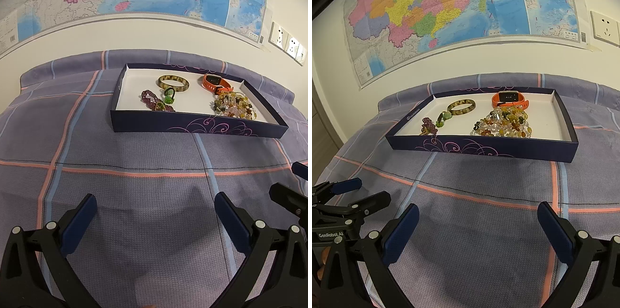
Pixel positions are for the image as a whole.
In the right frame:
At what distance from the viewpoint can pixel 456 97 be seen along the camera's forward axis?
33.8cm

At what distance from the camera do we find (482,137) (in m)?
0.165

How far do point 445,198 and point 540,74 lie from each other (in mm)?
364

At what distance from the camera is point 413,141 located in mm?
217

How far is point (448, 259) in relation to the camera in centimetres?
10.1

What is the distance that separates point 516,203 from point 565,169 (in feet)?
0.241

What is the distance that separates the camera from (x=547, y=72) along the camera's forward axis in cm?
29.5

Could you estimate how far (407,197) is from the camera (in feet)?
0.538

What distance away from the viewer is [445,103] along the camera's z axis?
35.0 cm

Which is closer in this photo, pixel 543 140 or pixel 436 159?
pixel 543 140

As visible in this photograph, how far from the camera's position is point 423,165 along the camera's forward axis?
0.200 meters

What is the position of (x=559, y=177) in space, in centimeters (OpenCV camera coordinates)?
(10.2, 2.4, 13.3)

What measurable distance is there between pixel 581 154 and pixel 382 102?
69.8 centimetres

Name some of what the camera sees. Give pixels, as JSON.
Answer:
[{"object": "map", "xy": [453, 26]}]

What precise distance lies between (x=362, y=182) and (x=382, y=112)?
1.204 ft

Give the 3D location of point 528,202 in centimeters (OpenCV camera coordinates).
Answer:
(5.9, 4.6, 12.4)

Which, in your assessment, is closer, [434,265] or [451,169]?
[434,265]

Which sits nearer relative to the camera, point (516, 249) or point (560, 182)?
point (516, 249)
